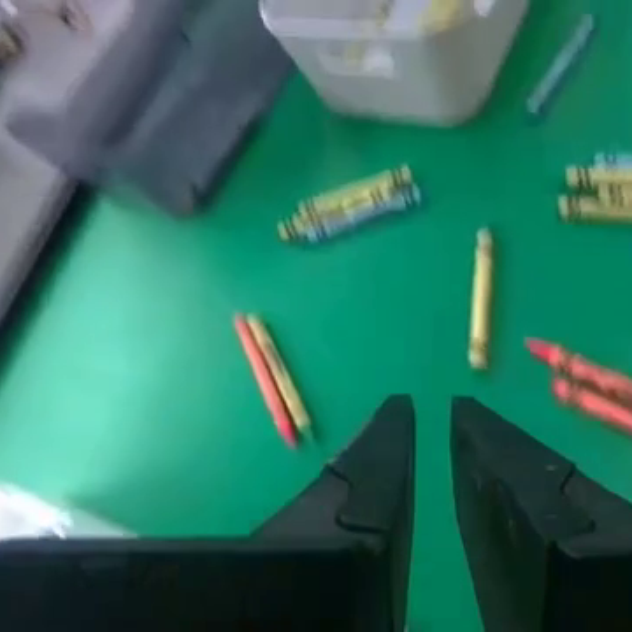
**Question:** To line the yellow crayon seen at x=260, y=334 up horizontally with the yellow-green crayon seen at x=580, y=209 in the image, which way should it not slide, right or left?
**Answer:** Left.

**Question:** Split the photo with one vertical cut so the red crayon seen at x=580, y=397 and the yellow crayon seen at x=260, y=334 land in different parts: is the yellow crayon seen at x=260, y=334 in the right or left part?
**Answer:** Left.

**Question:** Suppose the image is cut down the middle and the two halves trade places. Would the yellow-green crayon seen at x=580, y=209 then sit in the right-hand half?
**Answer:** No.

